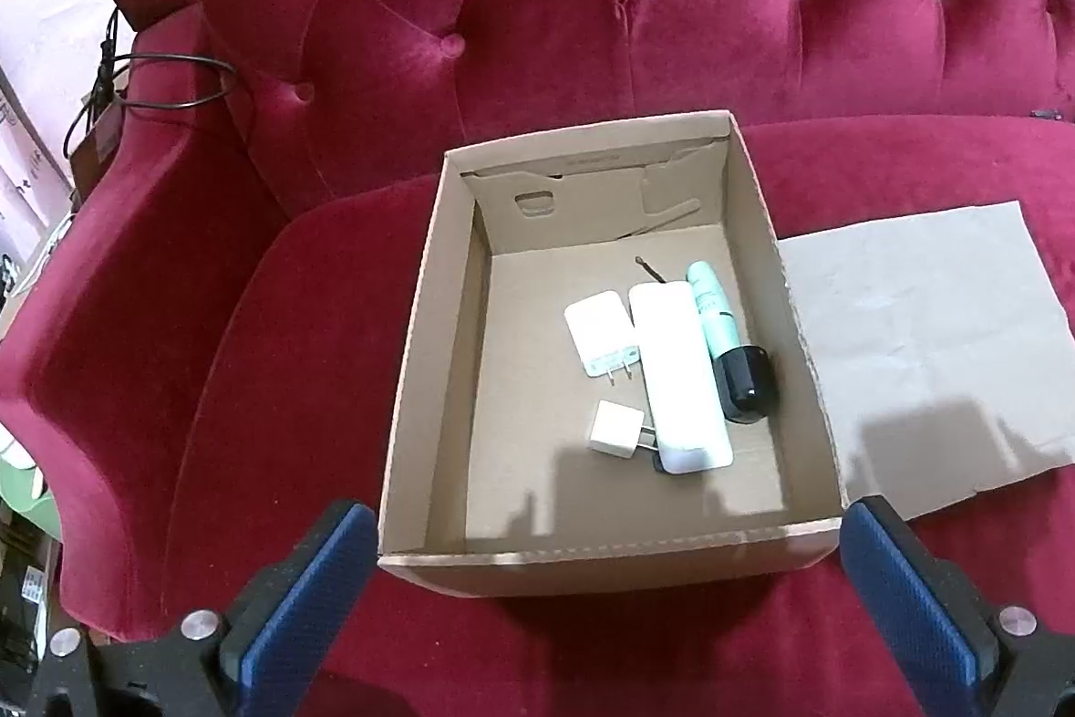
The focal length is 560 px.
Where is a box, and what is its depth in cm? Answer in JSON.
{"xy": [500, 499], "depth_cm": 36.4}
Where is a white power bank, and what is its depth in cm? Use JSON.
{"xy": [687, 412], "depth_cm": 35.6}
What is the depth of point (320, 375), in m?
0.449
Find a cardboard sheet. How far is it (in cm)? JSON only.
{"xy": [956, 379], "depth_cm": 35.9}
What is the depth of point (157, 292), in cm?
42.2
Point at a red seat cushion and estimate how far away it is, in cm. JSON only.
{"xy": [742, 697], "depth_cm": 27.0}
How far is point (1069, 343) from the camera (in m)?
0.353
